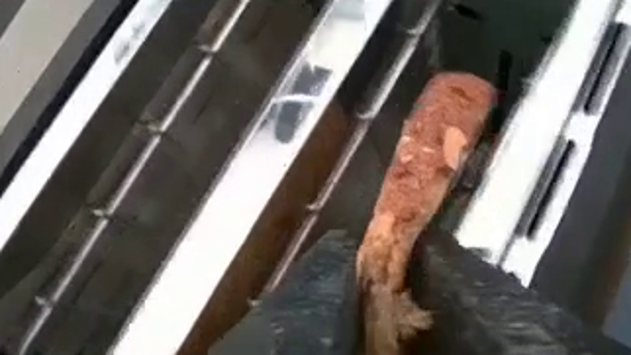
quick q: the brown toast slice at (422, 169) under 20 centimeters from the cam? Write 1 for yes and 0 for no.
1

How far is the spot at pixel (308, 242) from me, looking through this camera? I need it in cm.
The depth is 14.0 centimeters.

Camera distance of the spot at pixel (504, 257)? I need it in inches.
Depth: 4.5 inches.

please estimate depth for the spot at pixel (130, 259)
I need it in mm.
Approximately 162 millimeters.

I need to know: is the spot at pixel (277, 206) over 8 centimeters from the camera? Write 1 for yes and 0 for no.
1

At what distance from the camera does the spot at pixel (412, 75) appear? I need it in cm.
Roughly 15.1 centimeters from the viewpoint.

